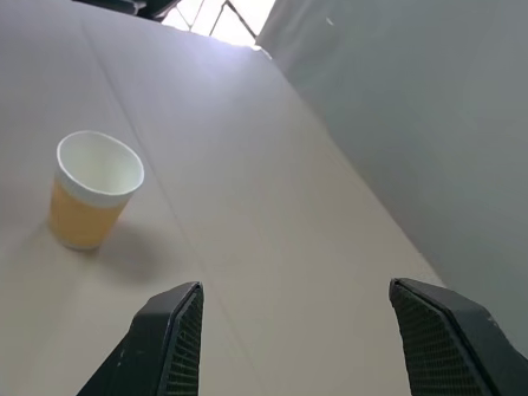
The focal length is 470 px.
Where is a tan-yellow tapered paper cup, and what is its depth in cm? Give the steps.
Pixel: (99, 171)
Edge pixels: (53, 233), (116, 140)
Apparent size = √((116 − 53)² + (233 − 140)²) = 112 px
Real size ≈ 10.0 cm
Depth = focal length × real size ÷ apparent size = 470 × 10.0 ÷ 112 = 42.0 cm
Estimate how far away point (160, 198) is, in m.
0.520
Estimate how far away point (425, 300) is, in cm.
8.9
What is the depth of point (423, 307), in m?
0.087
